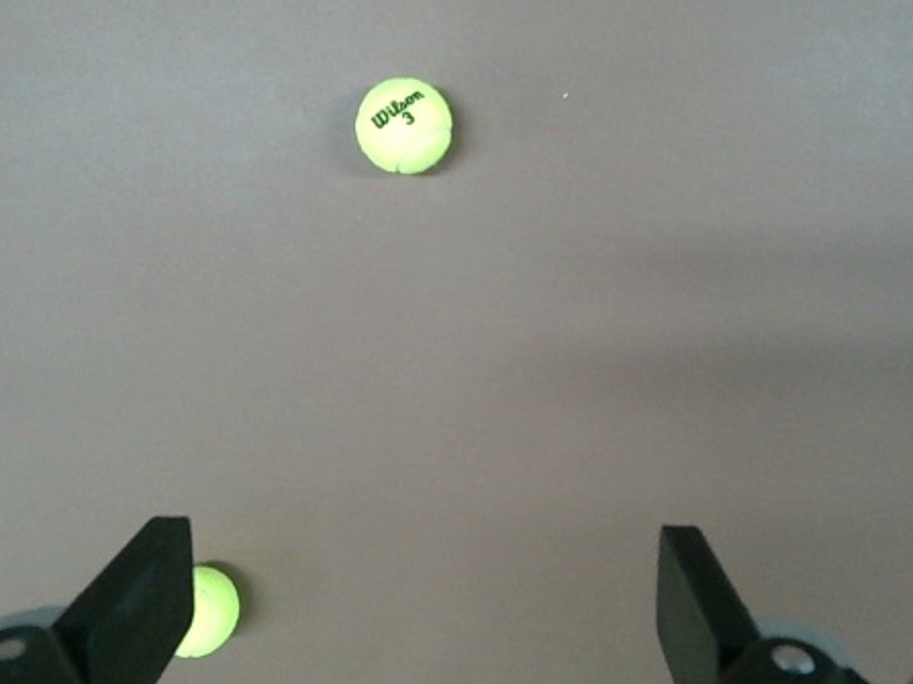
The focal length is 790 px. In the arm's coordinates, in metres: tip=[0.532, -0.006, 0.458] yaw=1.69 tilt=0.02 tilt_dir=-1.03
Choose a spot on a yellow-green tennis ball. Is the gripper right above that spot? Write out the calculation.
Yellow-green tennis ball: at (403, 119)
Where the gripper would land: (476, 291)
Gap right in the image ≈ -0.047 m
Gap up in the image ≈ 0.130 m
Image right, in the arm's axes = (cos(yaw), sin(yaw)) = (cos(1.69), sin(1.69)) = (-0.119, 0.993)
Image up, in the arm's axes = (-sin(yaw), cos(yaw)) = (-0.993, -0.119)
Move = gap right × image right + gap up × image up = -0.047 × (-0.119, 0.993) + 0.130 × (-0.993, -0.119) = (-0.123, -0.062) m
Target = tip + move = (0.532, -0.006) + (-0.123, -0.062) = (0.409, -0.068) m
Length of the move = √((-0.123)² + (-0.062)²) = 0.138 m
Lined up (within 0.02 m)? 0.138 ≥ 0.02, so no
